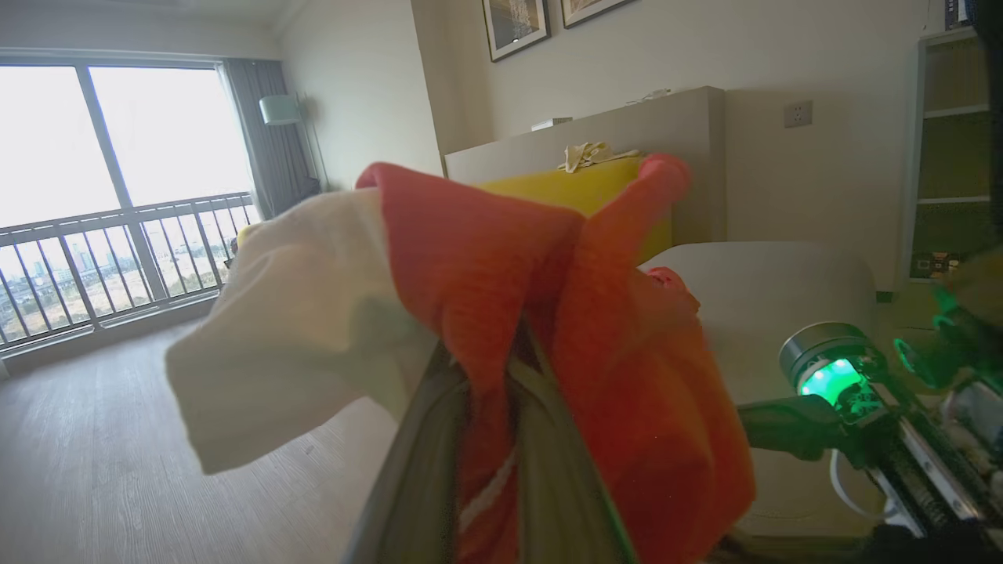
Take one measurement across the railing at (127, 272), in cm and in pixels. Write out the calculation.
True size ≈ 81.0 cm
Edge pixels: (117, 210), (134, 313)
Size in pixels = √((134 − 117)² + (313 − 210)²) = 104 px
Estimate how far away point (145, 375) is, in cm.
195.8
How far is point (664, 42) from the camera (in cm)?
171.7
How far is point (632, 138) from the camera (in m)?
1.555
